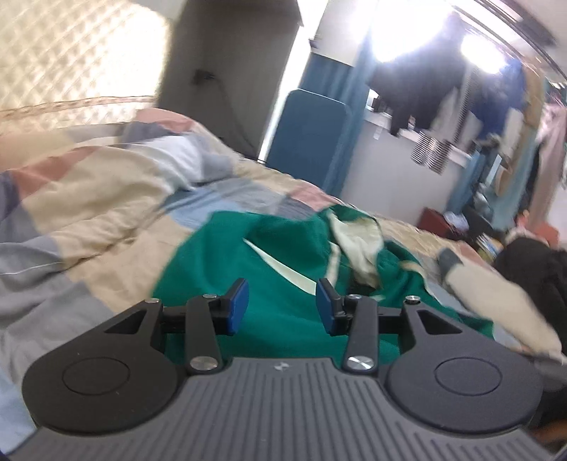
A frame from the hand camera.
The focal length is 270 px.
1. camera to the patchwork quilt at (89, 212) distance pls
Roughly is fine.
Roughly 32 centimetres
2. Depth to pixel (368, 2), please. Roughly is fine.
Roughly 157 centimetres
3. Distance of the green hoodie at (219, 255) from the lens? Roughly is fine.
Roughly 31 centimetres
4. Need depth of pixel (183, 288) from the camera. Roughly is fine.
Roughly 25 centimetres
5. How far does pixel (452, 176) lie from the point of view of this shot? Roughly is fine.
Roughly 217 centimetres
